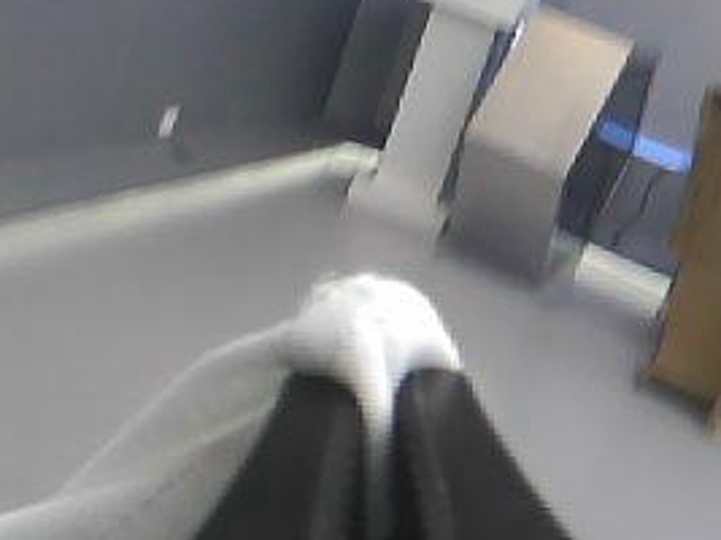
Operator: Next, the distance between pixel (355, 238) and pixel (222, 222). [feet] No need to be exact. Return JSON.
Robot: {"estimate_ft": 2}
